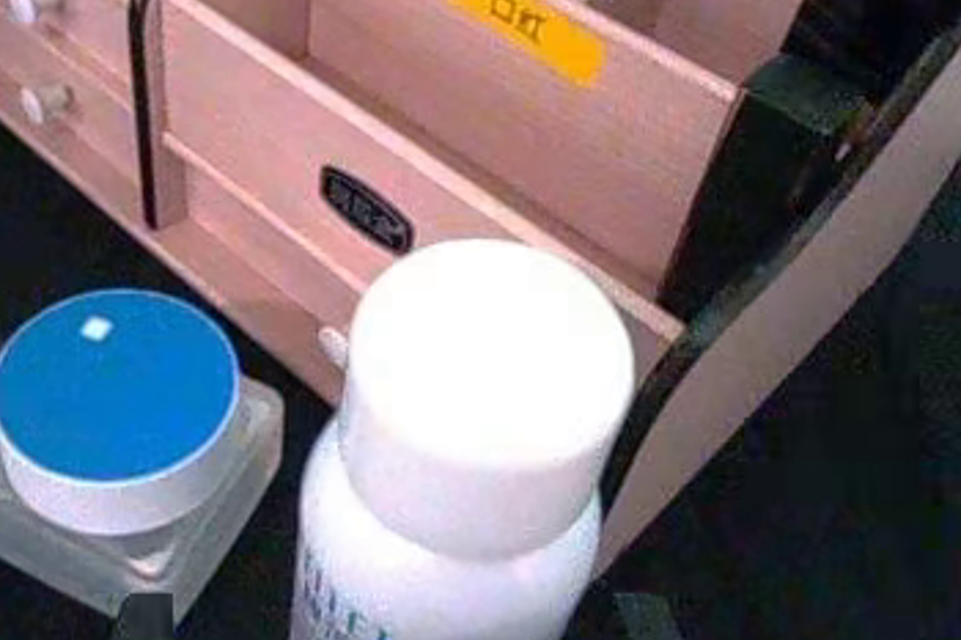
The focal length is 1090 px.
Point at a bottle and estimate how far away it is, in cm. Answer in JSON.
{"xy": [448, 498], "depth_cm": 13.0}
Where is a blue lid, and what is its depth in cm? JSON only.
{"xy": [113, 388], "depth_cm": 23.2}
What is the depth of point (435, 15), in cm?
28.9
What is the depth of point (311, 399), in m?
0.305
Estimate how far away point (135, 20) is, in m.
0.281
